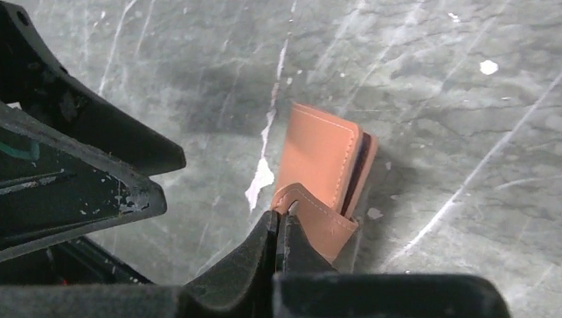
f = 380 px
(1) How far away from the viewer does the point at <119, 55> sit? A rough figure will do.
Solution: 330 mm
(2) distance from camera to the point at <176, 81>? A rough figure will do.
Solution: 295 mm
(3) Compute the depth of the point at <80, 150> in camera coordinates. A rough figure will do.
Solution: 145 mm
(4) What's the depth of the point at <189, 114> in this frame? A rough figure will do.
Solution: 290 mm
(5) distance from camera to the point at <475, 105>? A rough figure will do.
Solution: 183 mm
